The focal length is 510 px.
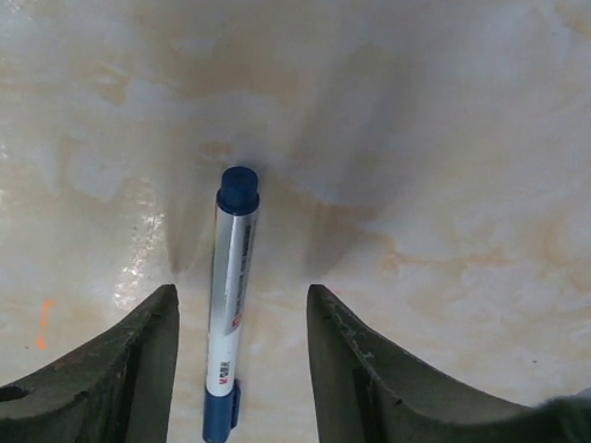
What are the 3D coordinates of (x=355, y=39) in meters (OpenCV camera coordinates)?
(0.012, -0.037, 0.105)

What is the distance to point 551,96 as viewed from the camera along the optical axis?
118 millimetres

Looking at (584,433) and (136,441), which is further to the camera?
(136,441)

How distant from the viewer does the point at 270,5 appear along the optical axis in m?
0.099

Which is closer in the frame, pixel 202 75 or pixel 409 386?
pixel 409 386

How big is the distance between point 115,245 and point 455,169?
94 mm

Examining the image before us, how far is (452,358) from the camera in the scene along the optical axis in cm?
19.6

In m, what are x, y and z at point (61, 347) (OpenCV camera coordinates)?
(-0.085, 0.045, 0.177)

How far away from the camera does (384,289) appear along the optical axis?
16.4 centimetres

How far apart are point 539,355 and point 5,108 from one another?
19.6 cm

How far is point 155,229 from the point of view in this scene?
139mm

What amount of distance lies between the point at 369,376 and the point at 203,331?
0.339 feet

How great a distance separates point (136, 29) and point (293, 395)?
0.160 meters

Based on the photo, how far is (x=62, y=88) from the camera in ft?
0.352

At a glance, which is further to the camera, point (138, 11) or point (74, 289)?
point (74, 289)

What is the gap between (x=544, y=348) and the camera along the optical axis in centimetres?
19.4

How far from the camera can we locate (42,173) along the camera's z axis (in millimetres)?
123
